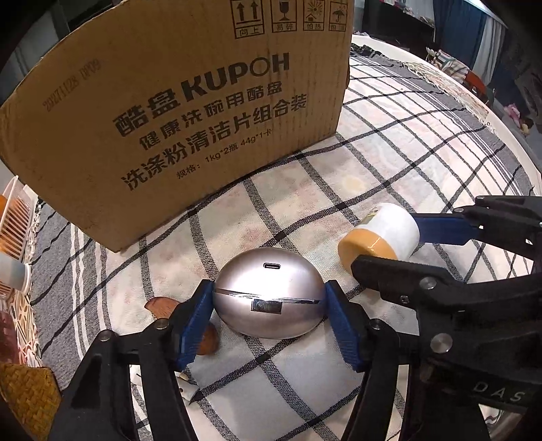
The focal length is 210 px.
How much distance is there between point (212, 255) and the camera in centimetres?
14.0

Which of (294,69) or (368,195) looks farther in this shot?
(368,195)

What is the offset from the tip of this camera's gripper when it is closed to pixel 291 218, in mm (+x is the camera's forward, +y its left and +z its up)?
(18, -17, 43)

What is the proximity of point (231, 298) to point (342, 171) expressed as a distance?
13.5cm

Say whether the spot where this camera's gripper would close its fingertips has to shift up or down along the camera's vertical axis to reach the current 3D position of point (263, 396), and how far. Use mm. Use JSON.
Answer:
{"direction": "down", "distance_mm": 66}

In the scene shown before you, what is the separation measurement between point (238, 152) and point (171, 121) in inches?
2.21

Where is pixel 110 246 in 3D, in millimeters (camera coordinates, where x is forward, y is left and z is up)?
(128, 124, -12)

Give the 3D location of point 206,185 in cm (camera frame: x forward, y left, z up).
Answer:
(14.6, 4.5, 3.3)

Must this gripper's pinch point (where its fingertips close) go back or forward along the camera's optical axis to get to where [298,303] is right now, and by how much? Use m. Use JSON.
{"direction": "back", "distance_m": 0.033}

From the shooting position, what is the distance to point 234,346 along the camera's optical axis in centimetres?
11.3

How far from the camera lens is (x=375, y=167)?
166mm

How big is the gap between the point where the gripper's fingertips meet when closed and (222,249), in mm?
40

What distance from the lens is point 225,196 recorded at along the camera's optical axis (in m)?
0.161

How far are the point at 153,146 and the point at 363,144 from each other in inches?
7.25

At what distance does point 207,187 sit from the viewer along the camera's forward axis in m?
0.148

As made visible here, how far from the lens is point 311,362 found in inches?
4.17

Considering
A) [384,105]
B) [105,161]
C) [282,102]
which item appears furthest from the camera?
[384,105]

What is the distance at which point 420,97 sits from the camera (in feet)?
0.789

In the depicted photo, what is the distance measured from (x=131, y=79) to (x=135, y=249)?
129 millimetres

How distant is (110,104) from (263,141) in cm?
10.6

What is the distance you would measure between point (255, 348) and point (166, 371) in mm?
71

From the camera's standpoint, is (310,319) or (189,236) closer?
(310,319)

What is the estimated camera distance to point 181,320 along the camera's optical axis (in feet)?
0.255

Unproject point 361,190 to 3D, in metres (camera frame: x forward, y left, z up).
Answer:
(0.156, -0.076, 0.033)

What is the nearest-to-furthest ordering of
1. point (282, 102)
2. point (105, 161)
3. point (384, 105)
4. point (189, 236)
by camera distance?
point (105, 161) → point (282, 102) → point (189, 236) → point (384, 105)

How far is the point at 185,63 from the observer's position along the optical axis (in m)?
0.068

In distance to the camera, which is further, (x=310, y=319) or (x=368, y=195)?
(x=368, y=195)
